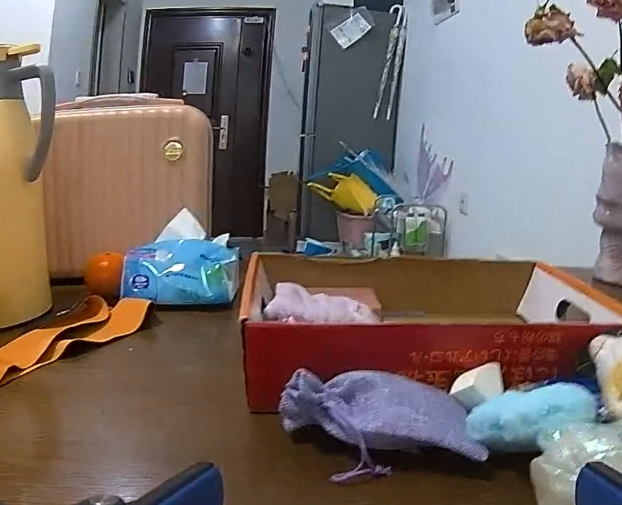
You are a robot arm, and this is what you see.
**Estimate the distance between the camera and the surface at (62, 74). (Unit: meters) Reply in plain English.**
Maybe 2.83 m.

**Estimate the distance between the camera and the surface at (278, 236). (Unit: meters) Reply in plain English.**
Maybe 4.56 m.

**Estimate the distance between the camera and the surface at (368, 229). (Unit: meters) Reply in plain English.**
Maybe 2.81 m.

**Estimate the distance between the camera and the surface at (565, 232). (Unit: meters) Reply in plain English.**
Maybe 1.42 m.

**Estimate the distance between the camera and the surface at (232, 24). (Unit: meters) Reply in plain English.**
Maybe 4.72 m.

**Estimate the distance between the camera and the surface at (411, 165). (Unit: meters) Reply in plain English.**
Maybe 2.98 m.

